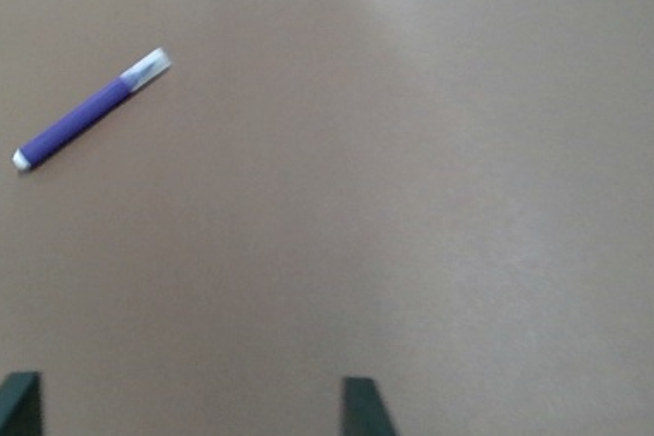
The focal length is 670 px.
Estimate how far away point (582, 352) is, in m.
0.281
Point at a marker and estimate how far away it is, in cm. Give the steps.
Pixel: (146, 69)
Edge pixels: (15, 166), (167, 56)
Size in the image = √((167 - 15)² + (166 - 56)²) = 188 px
Actual size ≈ 13.5 cm
Distance = focal length · actual size / size in the image = 670 · 13.5 / 188 = 48.1 cm
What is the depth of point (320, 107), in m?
0.420
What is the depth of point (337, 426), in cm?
29.6
